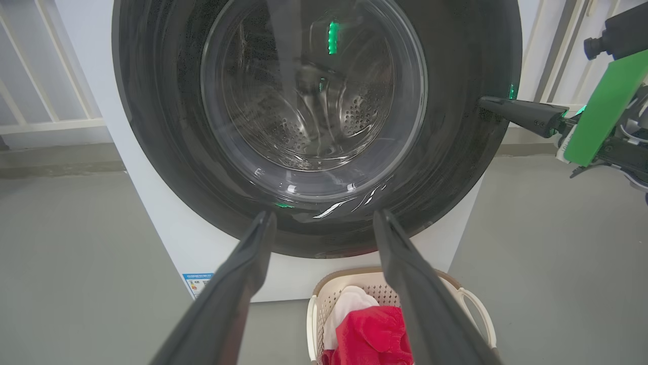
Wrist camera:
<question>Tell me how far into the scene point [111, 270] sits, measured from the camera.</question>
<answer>Its depth is about 677 mm.</answer>
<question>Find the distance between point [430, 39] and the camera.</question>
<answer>Point [430, 39] sits about 294 mm away.</answer>
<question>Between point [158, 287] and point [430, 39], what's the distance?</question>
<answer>Around 794 mm.</answer>
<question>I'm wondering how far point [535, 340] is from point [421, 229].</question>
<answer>I'd say 384 mm.</answer>
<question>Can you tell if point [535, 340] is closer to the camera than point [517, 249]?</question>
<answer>Yes.</answer>
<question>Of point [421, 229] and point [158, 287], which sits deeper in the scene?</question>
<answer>The more distant is point [158, 287].</answer>
